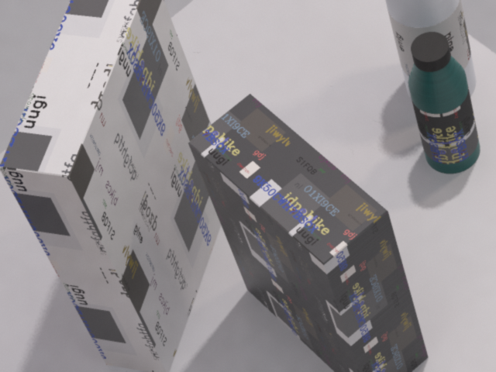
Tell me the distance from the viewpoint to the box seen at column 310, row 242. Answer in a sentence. The depth at the box seen at column 310, row 242 is 1.38 metres.
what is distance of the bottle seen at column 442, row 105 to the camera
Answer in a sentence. The bottle seen at column 442, row 105 appears at a camera distance of 1.56 metres.
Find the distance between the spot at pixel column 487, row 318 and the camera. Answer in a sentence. The camera is separated from the spot at pixel column 487, row 318 by 1.56 metres.
